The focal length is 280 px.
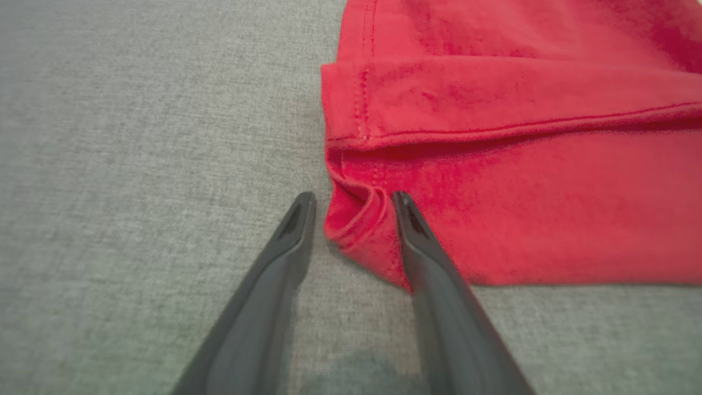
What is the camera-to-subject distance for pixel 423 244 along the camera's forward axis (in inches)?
3.02

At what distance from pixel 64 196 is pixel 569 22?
0.240 m

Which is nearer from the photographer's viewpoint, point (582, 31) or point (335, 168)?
point (335, 168)

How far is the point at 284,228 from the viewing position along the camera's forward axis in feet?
0.266

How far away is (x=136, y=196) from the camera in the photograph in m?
0.088

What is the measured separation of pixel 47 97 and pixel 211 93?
0.224ft

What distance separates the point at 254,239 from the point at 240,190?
18 millimetres

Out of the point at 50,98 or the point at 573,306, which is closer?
the point at 573,306

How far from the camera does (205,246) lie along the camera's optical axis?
8.2cm

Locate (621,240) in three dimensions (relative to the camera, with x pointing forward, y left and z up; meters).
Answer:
(0.091, -0.090, -0.015)

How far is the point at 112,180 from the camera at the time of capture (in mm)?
90

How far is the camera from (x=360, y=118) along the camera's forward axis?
3.76 inches

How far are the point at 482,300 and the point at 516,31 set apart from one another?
0.408ft

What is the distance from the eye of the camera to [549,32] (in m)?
0.138

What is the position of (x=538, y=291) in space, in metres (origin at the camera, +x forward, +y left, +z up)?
(0.087, -0.058, -0.029)

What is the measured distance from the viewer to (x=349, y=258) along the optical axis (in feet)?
0.284

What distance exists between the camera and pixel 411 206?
8.8 centimetres

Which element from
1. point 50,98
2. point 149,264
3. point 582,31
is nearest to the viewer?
point 149,264

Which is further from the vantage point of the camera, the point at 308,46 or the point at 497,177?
the point at 308,46

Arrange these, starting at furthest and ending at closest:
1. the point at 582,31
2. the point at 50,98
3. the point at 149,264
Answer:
the point at 582,31 → the point at 50,98 → the point at 149,264

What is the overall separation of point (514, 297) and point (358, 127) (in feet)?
0.236

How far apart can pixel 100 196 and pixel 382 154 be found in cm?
9.5

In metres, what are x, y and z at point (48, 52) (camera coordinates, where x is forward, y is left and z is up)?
(0.119, 0.144, 0.069)
